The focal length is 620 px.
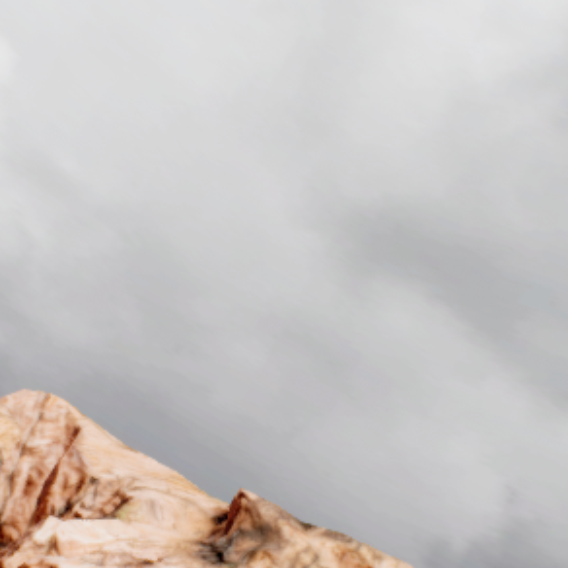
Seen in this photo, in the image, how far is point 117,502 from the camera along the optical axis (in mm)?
38125

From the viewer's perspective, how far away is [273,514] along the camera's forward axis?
3771 cm

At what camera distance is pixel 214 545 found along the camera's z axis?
36118 mm

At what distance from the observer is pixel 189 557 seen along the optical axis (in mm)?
33494

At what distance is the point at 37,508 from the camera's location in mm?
41012

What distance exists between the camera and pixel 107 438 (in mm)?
47504

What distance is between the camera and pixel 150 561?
106ft

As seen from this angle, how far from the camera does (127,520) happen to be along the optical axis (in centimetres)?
3651

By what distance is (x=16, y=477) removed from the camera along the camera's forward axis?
44746mm
